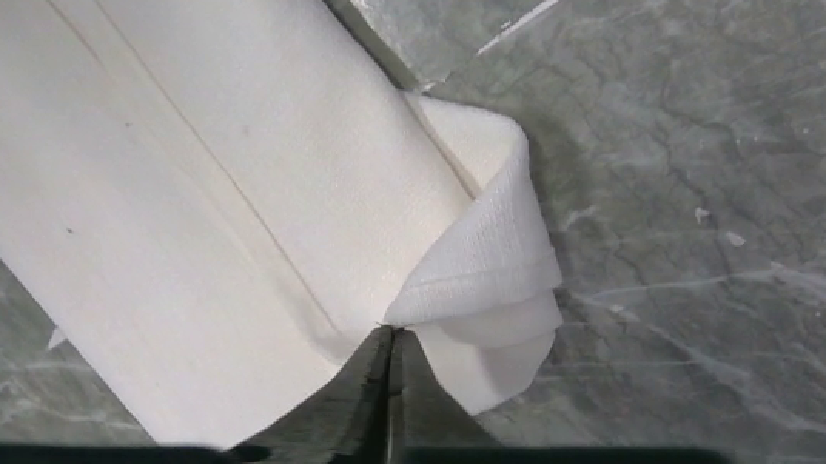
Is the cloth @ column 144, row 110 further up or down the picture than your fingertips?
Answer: up
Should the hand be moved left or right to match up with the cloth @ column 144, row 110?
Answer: left
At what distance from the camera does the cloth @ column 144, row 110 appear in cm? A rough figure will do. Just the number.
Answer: 20
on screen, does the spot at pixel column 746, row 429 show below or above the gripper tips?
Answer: below
